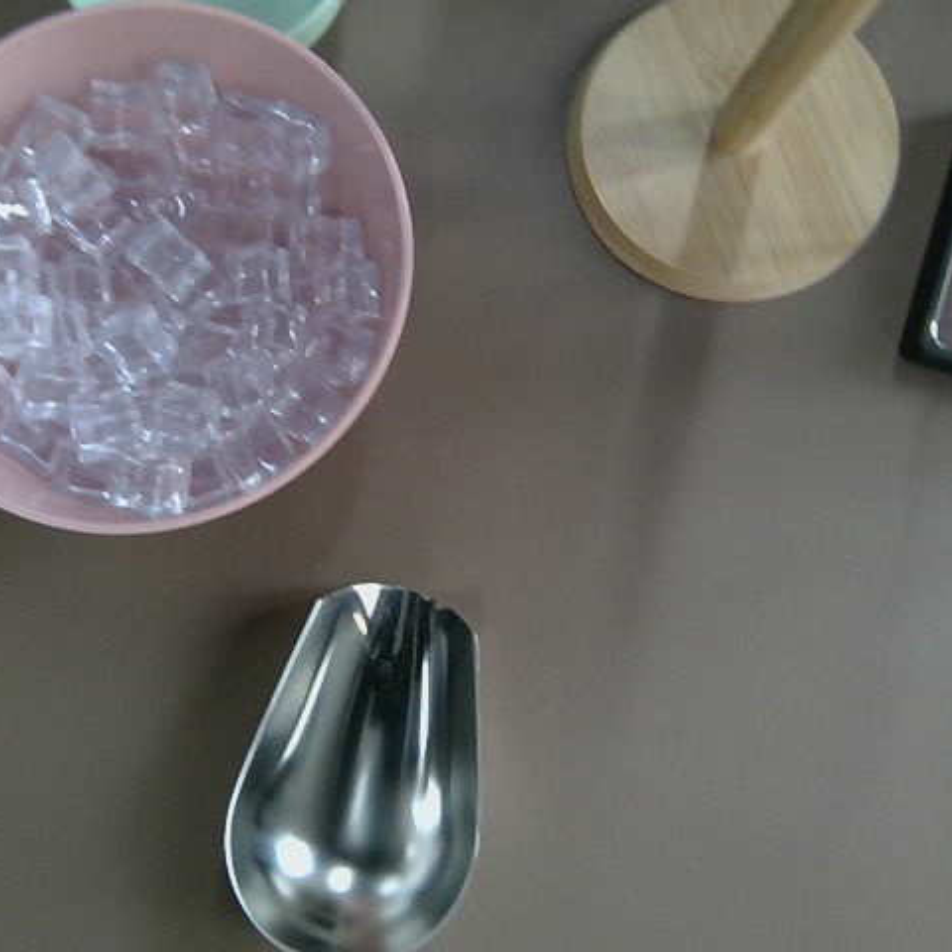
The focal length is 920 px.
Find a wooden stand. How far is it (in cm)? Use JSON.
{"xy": [736, 147], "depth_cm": 41.1}
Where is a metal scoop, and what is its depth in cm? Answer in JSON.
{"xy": [356, 796], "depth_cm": 36.9}
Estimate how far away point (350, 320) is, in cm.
36.6
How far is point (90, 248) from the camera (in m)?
0.374
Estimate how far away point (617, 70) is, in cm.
42.0
